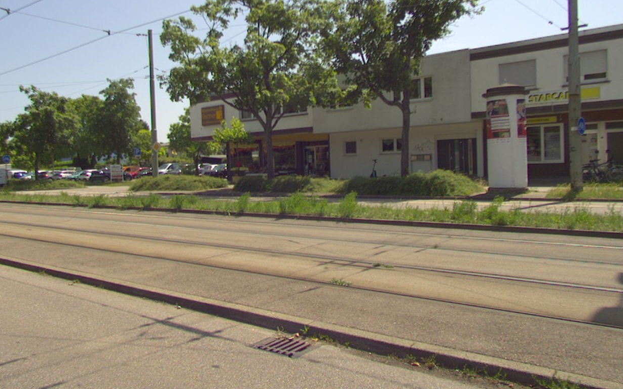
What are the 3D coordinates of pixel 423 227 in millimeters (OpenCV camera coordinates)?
(2351, 670, 11169)

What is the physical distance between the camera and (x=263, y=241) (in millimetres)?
9875

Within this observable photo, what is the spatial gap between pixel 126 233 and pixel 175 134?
183ft

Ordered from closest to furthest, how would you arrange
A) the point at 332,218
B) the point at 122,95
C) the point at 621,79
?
the point at 332,218 < the point at 621,79 < the point at 122,95

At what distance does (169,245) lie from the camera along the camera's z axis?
9591 mm

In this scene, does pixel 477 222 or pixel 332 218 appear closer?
pixel 477 222

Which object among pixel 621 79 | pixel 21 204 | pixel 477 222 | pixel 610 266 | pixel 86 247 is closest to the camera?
pixel 610 266

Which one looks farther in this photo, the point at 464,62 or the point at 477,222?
the point at 464,62

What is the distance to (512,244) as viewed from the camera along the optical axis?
29.5ft

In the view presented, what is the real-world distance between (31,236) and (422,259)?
9.13 metres

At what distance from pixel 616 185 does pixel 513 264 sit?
14714mm

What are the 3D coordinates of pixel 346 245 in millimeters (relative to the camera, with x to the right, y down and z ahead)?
(617, 887, 9266)

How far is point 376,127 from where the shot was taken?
30.9 m

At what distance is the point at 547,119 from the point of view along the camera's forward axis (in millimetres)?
27756

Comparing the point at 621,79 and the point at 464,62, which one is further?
the point at 464,62

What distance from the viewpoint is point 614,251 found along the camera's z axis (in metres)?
8.19

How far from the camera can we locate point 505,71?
88.4 ft

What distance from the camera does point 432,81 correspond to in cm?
2887

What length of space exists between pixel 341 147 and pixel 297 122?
3409 millimetres

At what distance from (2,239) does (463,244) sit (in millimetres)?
9913

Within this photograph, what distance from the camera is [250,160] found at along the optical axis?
139 feet

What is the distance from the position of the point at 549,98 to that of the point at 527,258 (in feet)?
67.7

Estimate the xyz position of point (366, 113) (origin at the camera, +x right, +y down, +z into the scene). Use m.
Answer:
(3.27, -4.83, 31.24)
